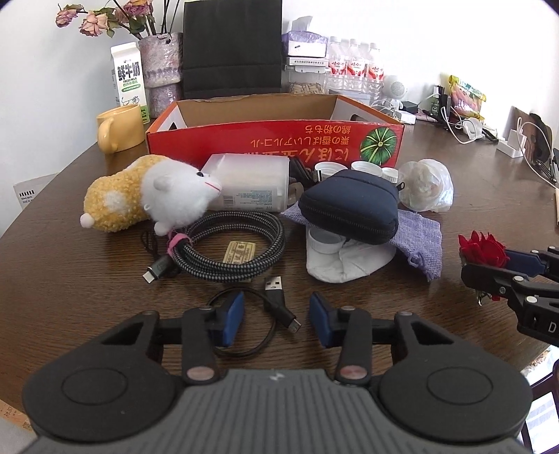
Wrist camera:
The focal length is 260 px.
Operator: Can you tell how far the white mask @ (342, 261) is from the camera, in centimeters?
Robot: 18.3
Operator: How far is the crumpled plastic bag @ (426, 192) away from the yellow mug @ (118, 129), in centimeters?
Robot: 49.2
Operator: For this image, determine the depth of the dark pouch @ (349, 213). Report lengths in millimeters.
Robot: 160
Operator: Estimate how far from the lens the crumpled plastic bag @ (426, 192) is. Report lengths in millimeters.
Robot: 234
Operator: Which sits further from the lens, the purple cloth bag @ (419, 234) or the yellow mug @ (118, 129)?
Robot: yellow mug
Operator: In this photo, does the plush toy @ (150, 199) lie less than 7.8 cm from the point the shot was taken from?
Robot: No.
